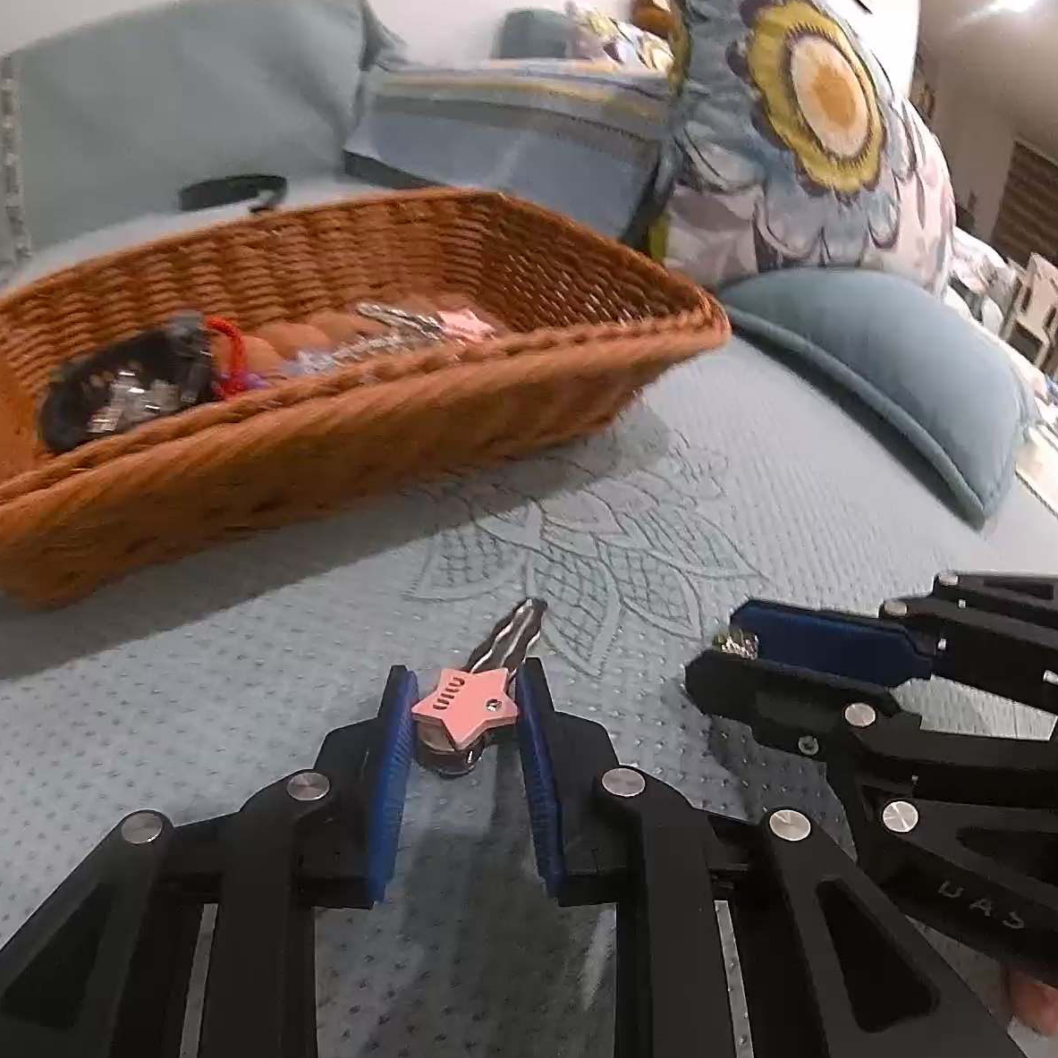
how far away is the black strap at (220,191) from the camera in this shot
I'd estimate 67.9 cm.
